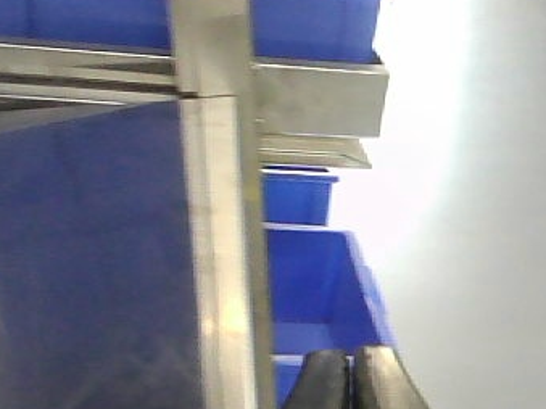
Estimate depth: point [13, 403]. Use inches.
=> approx. 14.0 inches
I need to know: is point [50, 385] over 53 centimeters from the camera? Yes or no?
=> no
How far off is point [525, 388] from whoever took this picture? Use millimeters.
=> approx. 1441 millimeters
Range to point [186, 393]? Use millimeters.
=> approx. 353 millimeters
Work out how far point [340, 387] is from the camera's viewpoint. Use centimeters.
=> approx. 10.1 centimeters
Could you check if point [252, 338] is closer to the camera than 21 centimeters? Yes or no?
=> no
